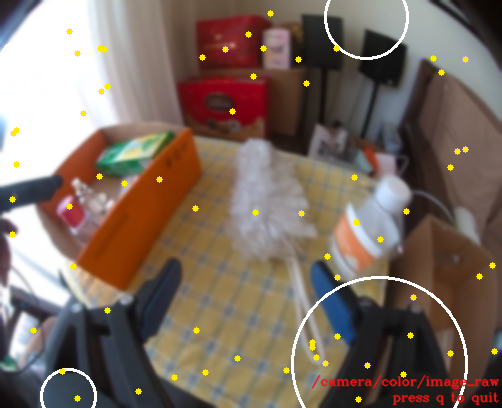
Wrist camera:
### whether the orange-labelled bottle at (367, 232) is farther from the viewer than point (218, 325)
no

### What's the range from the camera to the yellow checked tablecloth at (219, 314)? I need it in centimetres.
18 centimetres

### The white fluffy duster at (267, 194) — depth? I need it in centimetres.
21 centimetres

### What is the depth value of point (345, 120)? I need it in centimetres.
83 centimetres

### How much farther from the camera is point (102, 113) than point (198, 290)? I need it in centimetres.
16 centimetres

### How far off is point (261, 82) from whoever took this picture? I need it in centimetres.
49 centimetres

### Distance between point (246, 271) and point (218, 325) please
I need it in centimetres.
7 centimetres

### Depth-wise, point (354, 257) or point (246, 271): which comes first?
point (354, 257)

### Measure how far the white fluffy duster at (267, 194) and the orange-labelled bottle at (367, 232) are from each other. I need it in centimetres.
11 centimetres

